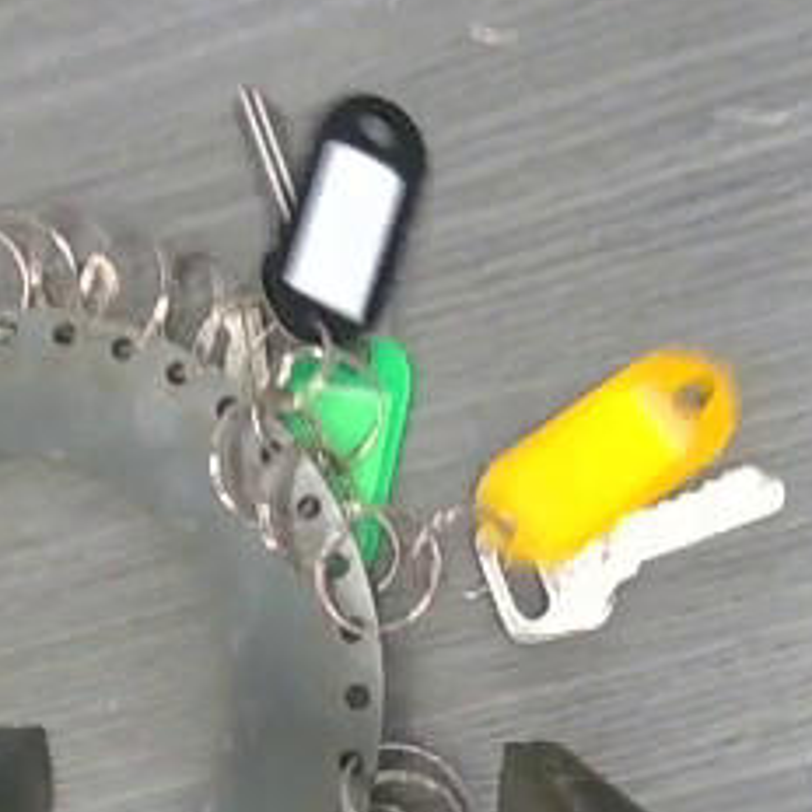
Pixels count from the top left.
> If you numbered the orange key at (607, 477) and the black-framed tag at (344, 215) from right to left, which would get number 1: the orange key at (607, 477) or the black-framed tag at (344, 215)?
The orange key
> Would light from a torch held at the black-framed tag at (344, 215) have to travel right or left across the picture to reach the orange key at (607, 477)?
Right
